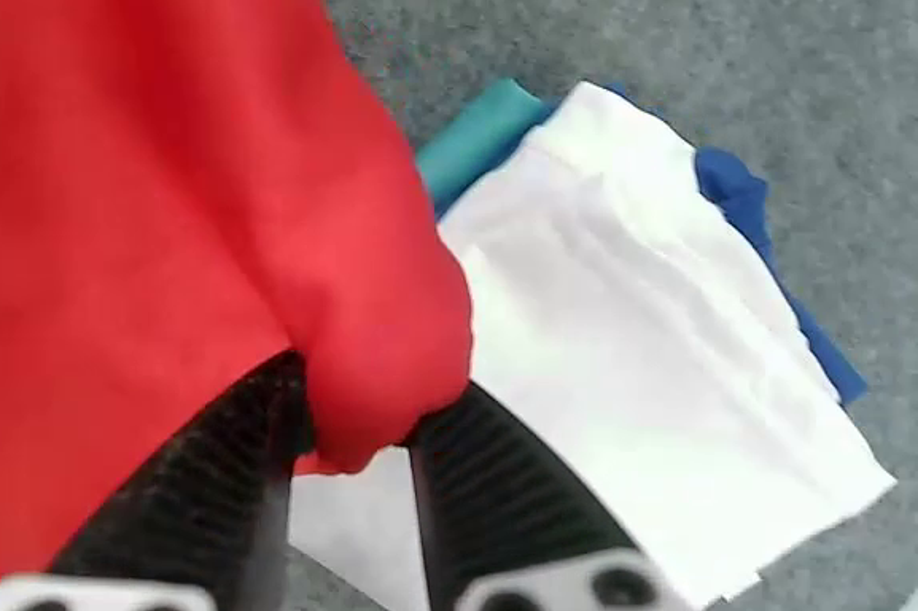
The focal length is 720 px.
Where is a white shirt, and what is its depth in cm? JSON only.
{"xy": [649, 371], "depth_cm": 23.0}
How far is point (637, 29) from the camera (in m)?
0.25
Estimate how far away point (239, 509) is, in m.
0.09
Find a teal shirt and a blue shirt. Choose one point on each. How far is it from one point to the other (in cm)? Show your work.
Teal shirt: at (478, 134), depth ≈ 23.0 cm
Blue shirt: at (735, 186), depth ≈ 23.6 cm
Difference in the image plane ≈ 8.6 cm
Depth difference = 23.6 − 23.0 = 0.6 cm
Straight-line distance = √(difference in the image plane² + depth difference²) = √(8.6² + 0.6²) = 8.6 cm
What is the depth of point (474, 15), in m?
0.24
